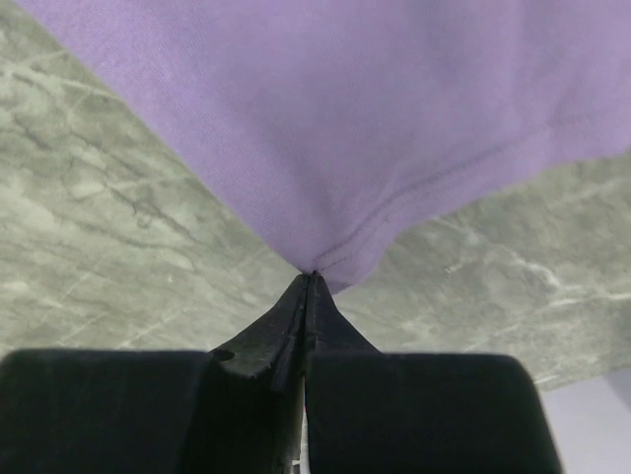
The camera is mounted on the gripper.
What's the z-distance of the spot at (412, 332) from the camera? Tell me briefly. Roughly 22.5 centimetres.
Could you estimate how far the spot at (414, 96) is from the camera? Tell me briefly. About 11.1 centimetres from the camera.
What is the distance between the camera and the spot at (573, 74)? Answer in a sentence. The camera is 11.2 centimetres from the spot at (573, 74).
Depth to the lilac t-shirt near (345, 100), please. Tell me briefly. Looks like 10.9 centimetres.
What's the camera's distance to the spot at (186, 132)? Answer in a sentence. It's roughly 11.0 centimetres from the lens.
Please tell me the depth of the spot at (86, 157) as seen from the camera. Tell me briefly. Roughly 11.2 centimetres from the viewpoint.
